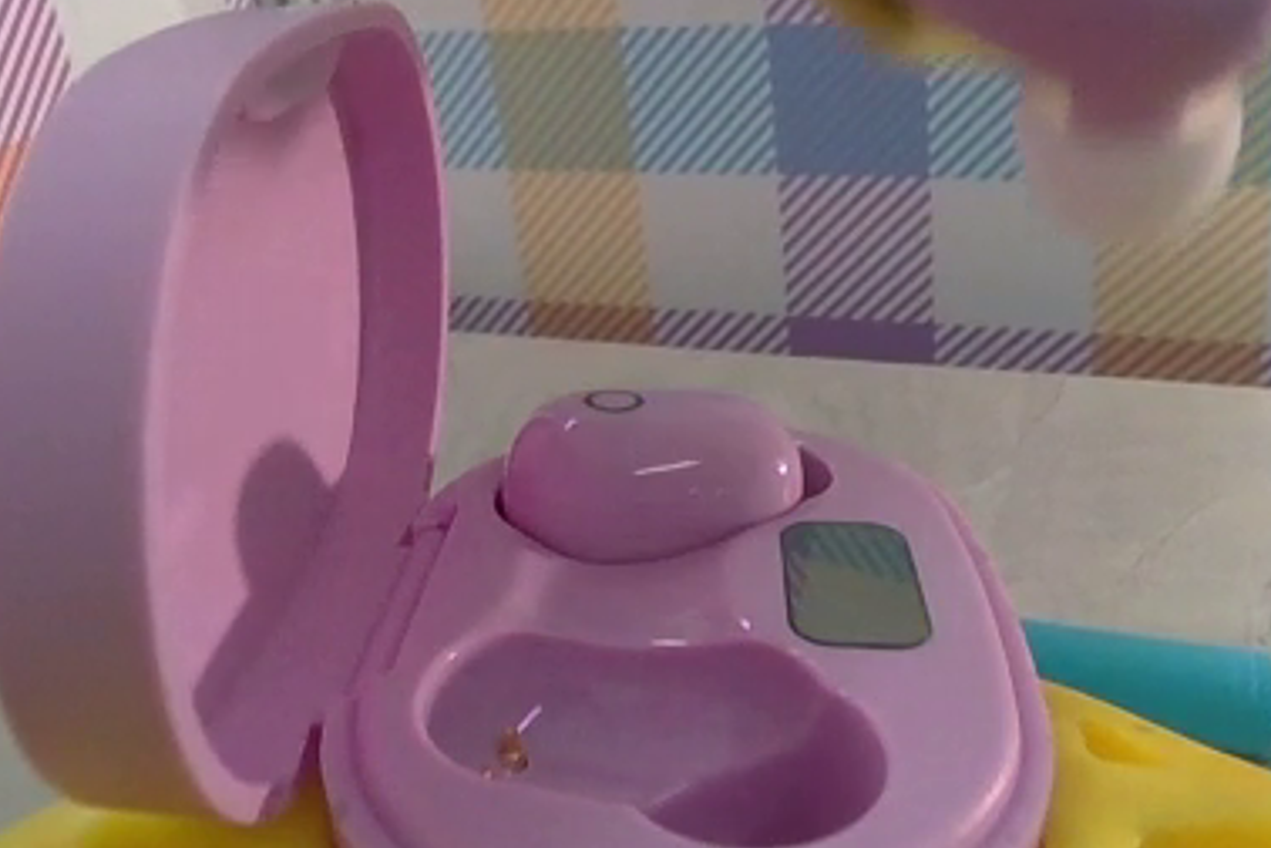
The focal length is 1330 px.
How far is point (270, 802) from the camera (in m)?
0.06
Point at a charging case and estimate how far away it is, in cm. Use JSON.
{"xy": [684, 792], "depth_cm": 6.9}
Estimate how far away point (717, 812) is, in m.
0.07
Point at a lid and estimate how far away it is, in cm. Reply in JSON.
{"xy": [206, 371], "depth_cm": 7.4}
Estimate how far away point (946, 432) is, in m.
0.62
